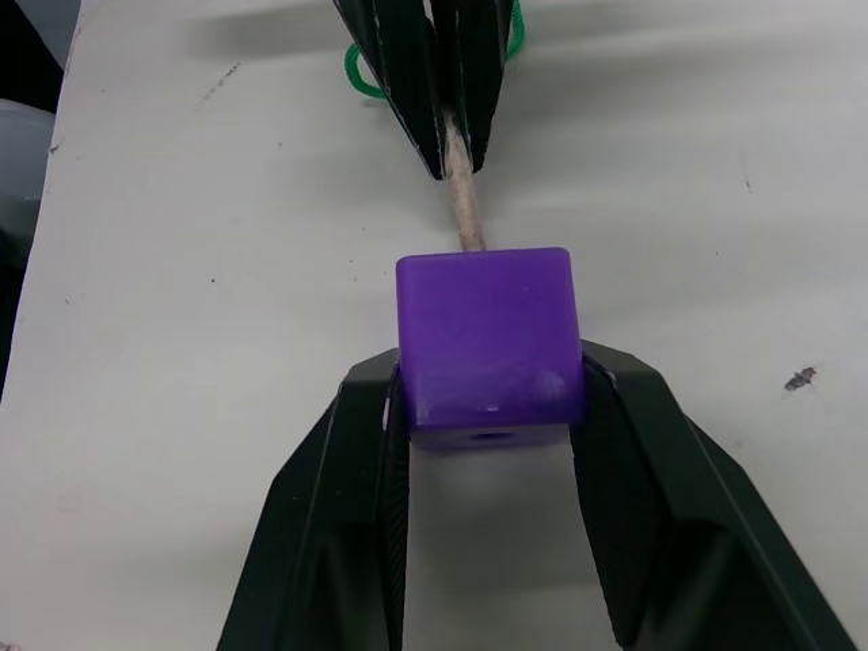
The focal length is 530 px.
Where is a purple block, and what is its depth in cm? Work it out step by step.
Pixel: (490, 345)
Edge pixels: (401, 354), (579, 343)
Size in pixels = √((579 - 401)² + (354 - 343)²) = 178 px
Actual size ≈ 2.8 cm
Distance = focal length × actual size / size in pixels = 530 × 2.8 / 178 = 8.3 cm
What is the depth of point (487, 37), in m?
0.09
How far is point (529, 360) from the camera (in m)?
0.08
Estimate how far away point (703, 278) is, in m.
0.11
